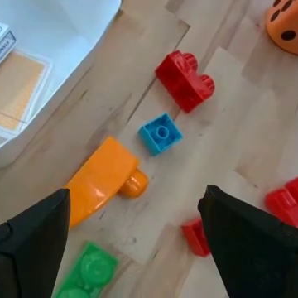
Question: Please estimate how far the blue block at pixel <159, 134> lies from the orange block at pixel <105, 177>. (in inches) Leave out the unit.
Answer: 3.2

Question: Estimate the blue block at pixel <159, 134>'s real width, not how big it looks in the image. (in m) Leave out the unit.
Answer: 0.038

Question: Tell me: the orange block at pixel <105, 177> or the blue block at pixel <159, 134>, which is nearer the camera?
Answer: orange block

